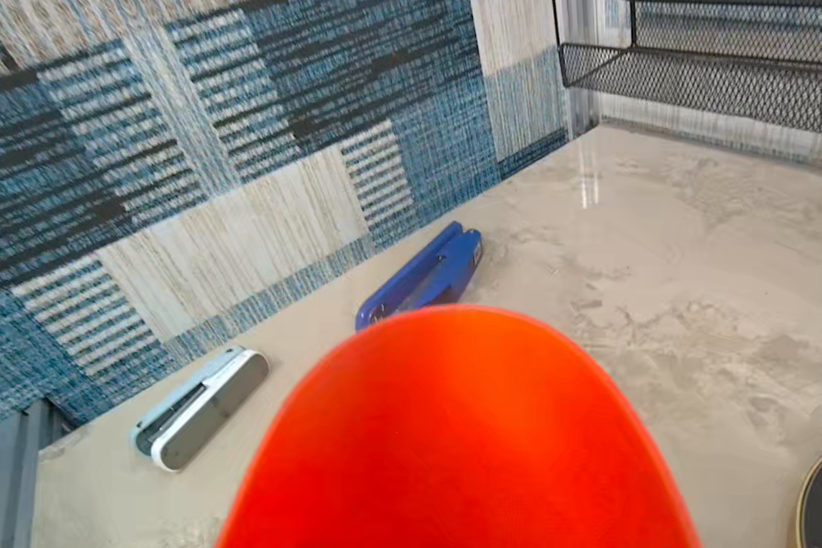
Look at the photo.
(1) How wide does the white stapler measure? Use metres.
Solution: About 0.046 m
